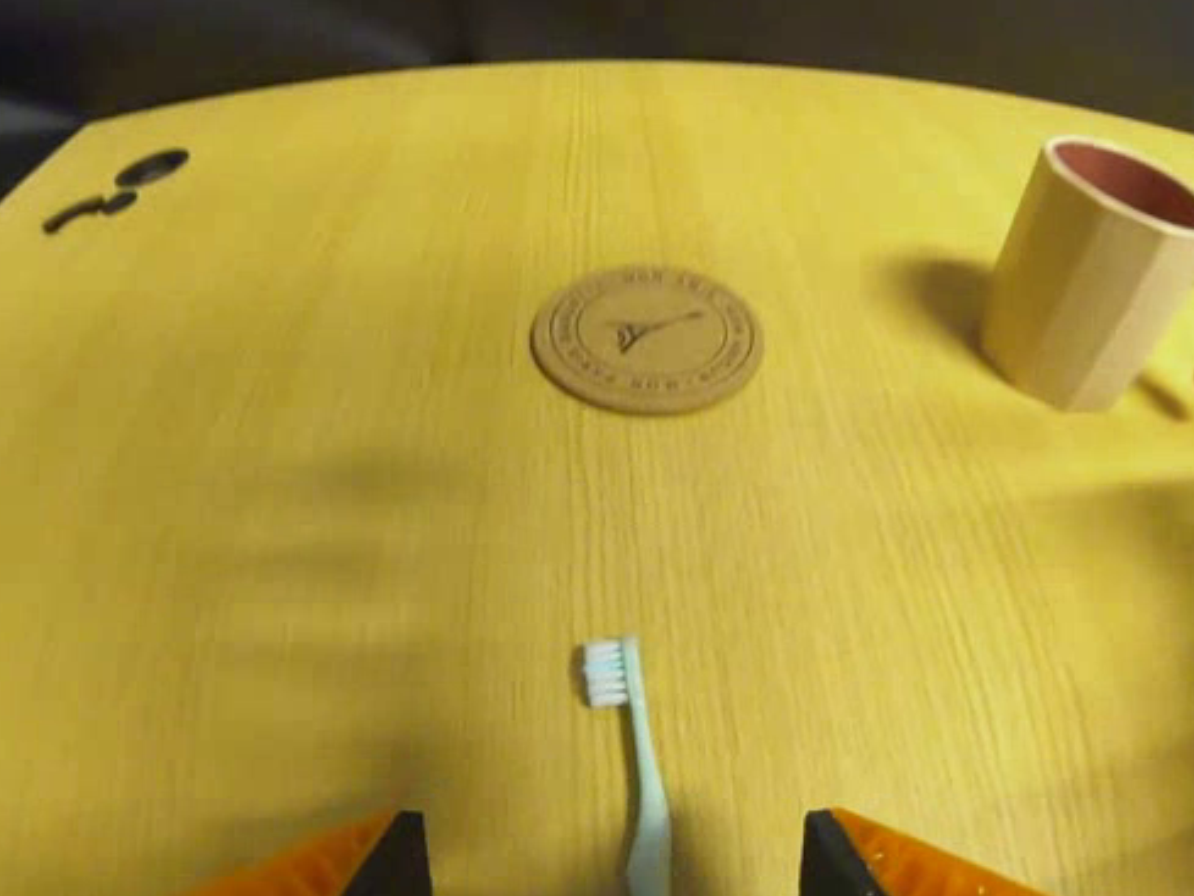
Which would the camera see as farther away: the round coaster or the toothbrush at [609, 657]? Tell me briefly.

Farther: the round coaster

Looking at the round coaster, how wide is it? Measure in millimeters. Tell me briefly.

Best guess: 96 millimeters.

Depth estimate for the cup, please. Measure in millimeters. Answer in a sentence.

It's about 221 millimeters away.

